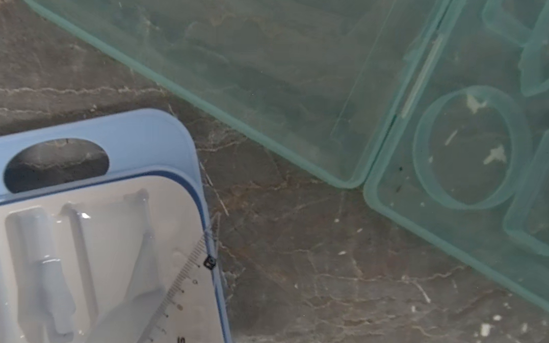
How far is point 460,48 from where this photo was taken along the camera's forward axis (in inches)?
7.06

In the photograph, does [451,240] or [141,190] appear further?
[451,240]

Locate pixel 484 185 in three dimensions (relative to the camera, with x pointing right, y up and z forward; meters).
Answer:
(0.088, -0.008, 0.178)

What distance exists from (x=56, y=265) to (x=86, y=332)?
0.02 meters

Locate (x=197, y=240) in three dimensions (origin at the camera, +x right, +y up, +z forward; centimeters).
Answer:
(-2.8, -2.3, 11.6)

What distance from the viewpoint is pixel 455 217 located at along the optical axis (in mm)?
172

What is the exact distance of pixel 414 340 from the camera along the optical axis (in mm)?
162

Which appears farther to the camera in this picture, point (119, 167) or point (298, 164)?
point (298, 164)

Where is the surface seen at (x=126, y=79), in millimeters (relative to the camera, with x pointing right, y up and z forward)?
(-59, 34, 132)

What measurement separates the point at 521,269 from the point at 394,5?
0.400 ft

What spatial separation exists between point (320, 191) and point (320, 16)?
0.222ft

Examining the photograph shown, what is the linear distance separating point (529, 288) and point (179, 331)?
16.0 cm

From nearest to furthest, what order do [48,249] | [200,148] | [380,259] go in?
[48,249], [200,148], [380,259]

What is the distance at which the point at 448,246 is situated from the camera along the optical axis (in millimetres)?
170

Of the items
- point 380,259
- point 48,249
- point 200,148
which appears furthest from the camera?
point 380,259

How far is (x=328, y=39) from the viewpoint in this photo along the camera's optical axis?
16.1 cm

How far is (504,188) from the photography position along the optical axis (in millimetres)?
181

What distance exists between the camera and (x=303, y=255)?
0.490 feet

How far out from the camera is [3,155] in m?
0.10

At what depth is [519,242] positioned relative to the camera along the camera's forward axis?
0.18 m

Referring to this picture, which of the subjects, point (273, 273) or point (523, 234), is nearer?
point (273, 273)

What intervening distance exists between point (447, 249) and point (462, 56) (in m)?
0.08

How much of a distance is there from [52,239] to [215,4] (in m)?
0.11
